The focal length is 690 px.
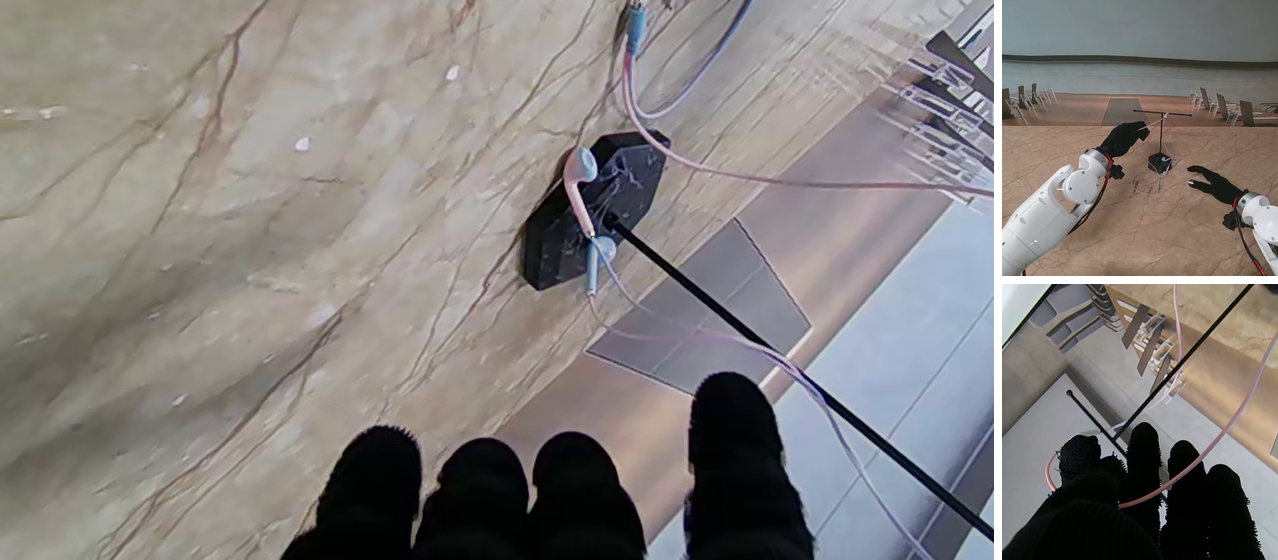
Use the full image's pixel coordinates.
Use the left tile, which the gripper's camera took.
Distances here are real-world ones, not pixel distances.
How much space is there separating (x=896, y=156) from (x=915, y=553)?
431 mm

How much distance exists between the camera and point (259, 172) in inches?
7.13

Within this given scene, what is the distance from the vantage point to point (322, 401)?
291mm

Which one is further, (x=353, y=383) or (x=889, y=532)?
(x=889, y=532)

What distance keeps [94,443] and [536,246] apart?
17.8 cm

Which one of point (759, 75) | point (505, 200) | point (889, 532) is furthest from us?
point (889, 532)

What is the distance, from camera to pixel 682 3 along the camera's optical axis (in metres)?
0.270

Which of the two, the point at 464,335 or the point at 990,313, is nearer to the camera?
the point at 464,335

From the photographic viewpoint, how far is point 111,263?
0.560 ft

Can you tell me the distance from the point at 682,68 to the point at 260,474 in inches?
10.14

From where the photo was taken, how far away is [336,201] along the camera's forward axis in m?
0.210

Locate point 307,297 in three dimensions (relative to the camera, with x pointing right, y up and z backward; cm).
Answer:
(-6.2, -0.5, -23.5)

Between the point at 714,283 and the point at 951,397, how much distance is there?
0.234 metres

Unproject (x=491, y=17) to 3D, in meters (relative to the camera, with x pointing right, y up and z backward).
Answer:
(-0.001, 0.078, -0.199)

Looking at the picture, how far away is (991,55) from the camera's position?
0.900 meters

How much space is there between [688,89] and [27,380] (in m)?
0.288

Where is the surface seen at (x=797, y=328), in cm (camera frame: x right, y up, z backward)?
(27.7, -4.4, -61.3)

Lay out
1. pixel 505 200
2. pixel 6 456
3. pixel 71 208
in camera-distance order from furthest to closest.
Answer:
pixel 505 200
pixel 6 456
pixel 71 208

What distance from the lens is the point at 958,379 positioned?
60.3 centimetres

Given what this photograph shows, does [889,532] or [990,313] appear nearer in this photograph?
[889,532]

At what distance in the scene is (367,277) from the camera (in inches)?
9.85

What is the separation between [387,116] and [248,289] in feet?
0.216

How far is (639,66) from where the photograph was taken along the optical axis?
28.3 cm
